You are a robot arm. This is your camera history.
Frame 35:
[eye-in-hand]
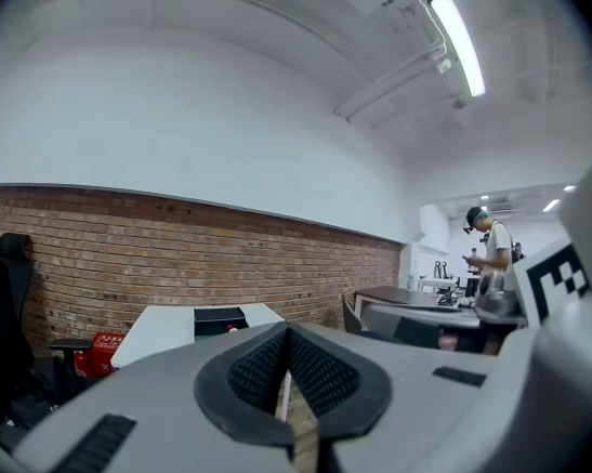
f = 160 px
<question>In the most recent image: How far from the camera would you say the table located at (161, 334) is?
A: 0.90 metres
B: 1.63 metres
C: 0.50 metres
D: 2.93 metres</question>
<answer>C</answer>
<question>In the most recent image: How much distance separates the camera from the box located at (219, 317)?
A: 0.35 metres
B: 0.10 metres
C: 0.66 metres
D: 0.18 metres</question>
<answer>C</answer>
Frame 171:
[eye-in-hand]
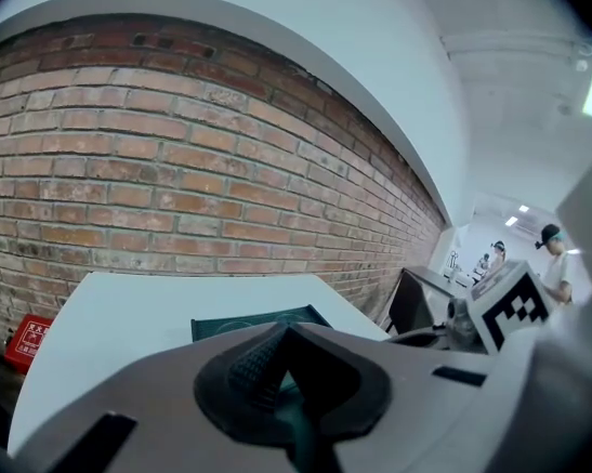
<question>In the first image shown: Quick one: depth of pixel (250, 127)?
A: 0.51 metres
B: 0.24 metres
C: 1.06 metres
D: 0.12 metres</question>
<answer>C</answer>
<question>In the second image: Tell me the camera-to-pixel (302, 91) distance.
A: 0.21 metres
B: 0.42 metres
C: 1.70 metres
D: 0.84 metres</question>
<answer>B</answer>
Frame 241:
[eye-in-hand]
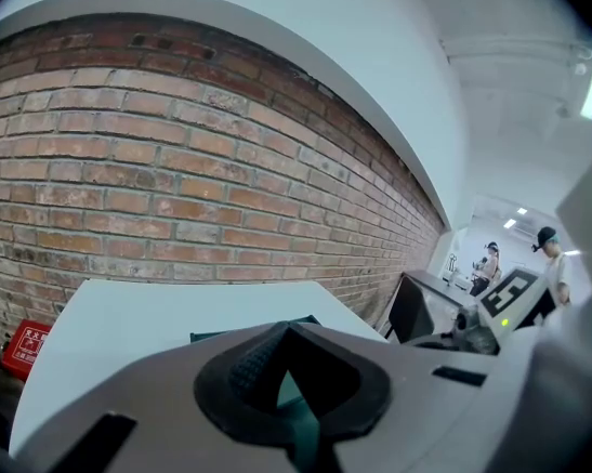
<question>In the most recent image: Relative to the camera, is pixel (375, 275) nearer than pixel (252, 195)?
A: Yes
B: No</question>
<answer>B</answer>
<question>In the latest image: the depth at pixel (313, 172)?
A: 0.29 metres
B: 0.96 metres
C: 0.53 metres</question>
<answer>C</answer>
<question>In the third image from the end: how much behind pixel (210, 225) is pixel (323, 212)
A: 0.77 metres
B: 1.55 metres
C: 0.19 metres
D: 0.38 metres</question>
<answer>D</answer>
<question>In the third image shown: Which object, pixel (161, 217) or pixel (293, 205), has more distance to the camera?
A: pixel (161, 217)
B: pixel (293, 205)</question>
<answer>B</answer>
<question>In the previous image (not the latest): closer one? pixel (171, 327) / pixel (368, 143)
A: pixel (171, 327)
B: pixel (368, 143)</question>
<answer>A</answer>
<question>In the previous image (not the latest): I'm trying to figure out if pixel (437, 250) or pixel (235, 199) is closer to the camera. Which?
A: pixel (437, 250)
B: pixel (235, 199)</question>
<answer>B</answer>
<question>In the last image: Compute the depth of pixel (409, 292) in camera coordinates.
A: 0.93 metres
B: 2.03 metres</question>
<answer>A</answer>
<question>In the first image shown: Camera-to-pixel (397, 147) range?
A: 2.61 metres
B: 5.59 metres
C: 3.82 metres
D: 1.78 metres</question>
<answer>A</answer>
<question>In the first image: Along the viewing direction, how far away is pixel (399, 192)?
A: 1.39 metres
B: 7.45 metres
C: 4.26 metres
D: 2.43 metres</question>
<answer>D</answer>
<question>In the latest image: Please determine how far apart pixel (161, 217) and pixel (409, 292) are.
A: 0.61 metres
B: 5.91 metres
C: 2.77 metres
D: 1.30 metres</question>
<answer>D</answer>
